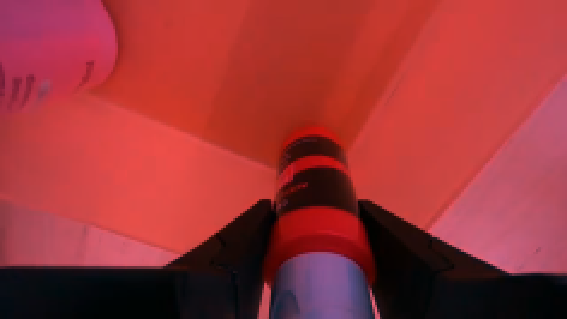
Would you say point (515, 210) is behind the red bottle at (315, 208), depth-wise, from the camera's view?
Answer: yes
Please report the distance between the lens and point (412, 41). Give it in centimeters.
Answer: about 12.2 cm
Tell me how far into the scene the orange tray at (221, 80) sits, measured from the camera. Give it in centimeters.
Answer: about 13.0 cm
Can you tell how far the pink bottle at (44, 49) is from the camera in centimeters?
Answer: about 9.2 cm
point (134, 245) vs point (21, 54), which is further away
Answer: point (134, 245)
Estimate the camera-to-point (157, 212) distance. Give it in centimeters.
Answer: about 16.7 cm
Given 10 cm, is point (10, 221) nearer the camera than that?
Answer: no
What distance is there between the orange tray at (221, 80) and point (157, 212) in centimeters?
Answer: about 8.9 cm
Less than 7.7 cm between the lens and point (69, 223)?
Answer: no
